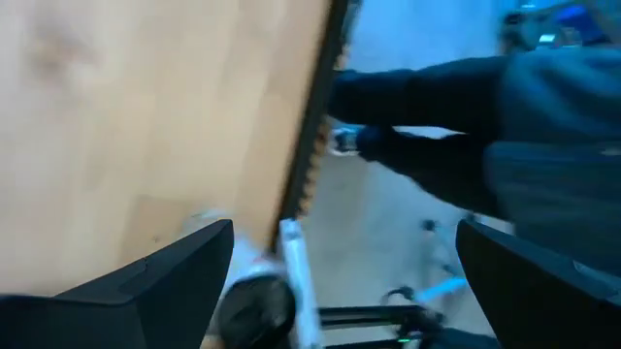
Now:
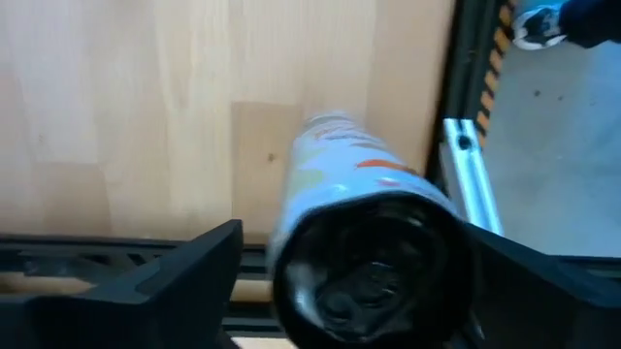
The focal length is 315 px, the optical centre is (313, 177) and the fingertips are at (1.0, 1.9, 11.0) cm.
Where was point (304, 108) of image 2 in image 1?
[190, 204]
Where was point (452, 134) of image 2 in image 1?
[286, 230]
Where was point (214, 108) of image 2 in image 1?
[121, 197]
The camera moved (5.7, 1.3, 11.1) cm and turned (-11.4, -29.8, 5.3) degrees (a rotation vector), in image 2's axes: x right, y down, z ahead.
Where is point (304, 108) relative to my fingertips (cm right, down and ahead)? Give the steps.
Same point in image 1: (190, 204)
Lens distortion: small
With the camera's turn undone = (190, 204) rotated by (11.4, 29.8, -5.3) degrees = (360, 143)
Shift in x = 360 - 304 = 56 px
Pixels from centre = 360 - 313 = 47 px
Depth = (focal length * move right - pixels from centre * move ahead) / shift = (315 * 5.7 - 47 * 11.1) / 56 = (1795.5 - 521.7) / 56 = 1273.8 / 56 = 22.7 cm
Right of the camera = (x - centre x) * depth / focal length = (304 - 313) * 22.7 / 315 = -0.6 cm
Down from the camera = (y - centre y) * depth / focal length = (108 - 177) * 22.7 / 315 = -5.0 cm
Offset = (right, down, depth) - fingertips = (-0.6, -5.0, 22.7) - (1.0, 1.9, 11.0) = (-1.6, -6.9, 11.7) cm
Would closing now pinch that exact spot? no
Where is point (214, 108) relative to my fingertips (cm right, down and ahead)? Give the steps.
Same point in image 1: (121, 197)
Lens distortion: small
With the camera's turn undone = (121, 197) rotated by (11.4, 29.8, -5.3) degrees = (304, 143)
Shift in x = 304 - 214 = 90 px
Pixels from centre = 304 - 313 = -9 px
Depth = (focal length * move right - pixels from centre * move ahead) / shift = (315 * 5.7 - (-9) * 11.1) / 90 = (1795.5 - (-99.9)) / 90 = 1895.4 / 90 = 21.1 cm
Right of the camera = (x - centre x) * depth / focal length = (214 - 313) * 21.1 / 315 = -6.6 cm
Down from the camera = (y - centre y) * depth / focal length = (108 - 177) * 21.1 / 315 = -4.6 cm
Offset = (right, down, depth) - fingertips = (-6.6, -4.6, 21.1) - (1.0, 1.9, 11.0) = (-7.6, -6.5, 10.1) cm
Would closing now pinch that exact spot? no
